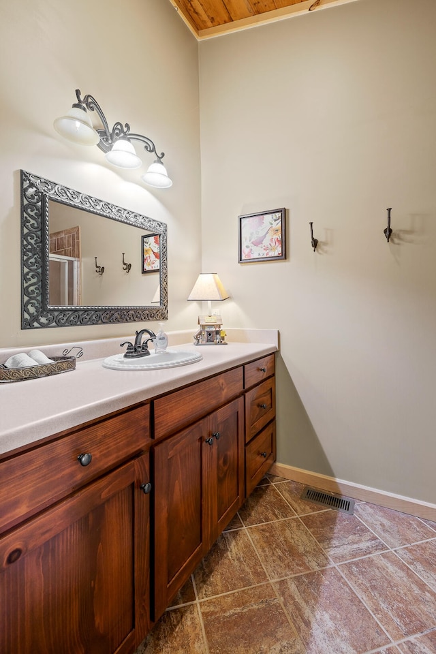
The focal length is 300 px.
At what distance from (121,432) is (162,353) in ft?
2.28

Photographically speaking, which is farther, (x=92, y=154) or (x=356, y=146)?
(x=356, y=146)

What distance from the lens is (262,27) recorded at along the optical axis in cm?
203

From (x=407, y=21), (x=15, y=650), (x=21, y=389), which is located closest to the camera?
(x=15, y=650)

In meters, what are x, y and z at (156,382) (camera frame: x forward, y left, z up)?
(0.96, 0.20, -0.18)

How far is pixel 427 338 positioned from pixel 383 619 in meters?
1.25

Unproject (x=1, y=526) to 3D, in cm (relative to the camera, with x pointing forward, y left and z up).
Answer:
(56, 41, -37)

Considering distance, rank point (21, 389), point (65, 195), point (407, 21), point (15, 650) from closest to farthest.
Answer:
point (15, 650), point (21, 389), point (65, 195), point (407, 21)

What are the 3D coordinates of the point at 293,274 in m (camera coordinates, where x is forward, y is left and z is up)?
(1.95, -0.49, 0.34)

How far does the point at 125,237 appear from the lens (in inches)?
63.6

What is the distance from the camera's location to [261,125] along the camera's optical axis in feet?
6.69

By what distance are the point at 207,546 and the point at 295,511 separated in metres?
0.67

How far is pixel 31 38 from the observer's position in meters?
1.18

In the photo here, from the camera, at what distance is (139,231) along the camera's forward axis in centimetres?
171

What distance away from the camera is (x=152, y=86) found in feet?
5.94

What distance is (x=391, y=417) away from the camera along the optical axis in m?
1.71

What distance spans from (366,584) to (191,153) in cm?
263

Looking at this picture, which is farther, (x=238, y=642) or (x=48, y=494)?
(x=238, y=642)

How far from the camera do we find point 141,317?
1.71 m

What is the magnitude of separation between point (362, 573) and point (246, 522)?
1.85ft

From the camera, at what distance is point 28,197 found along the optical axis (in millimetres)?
1160

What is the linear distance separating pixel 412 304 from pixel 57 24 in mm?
2125

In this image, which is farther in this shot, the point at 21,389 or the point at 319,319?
the point at 319,319
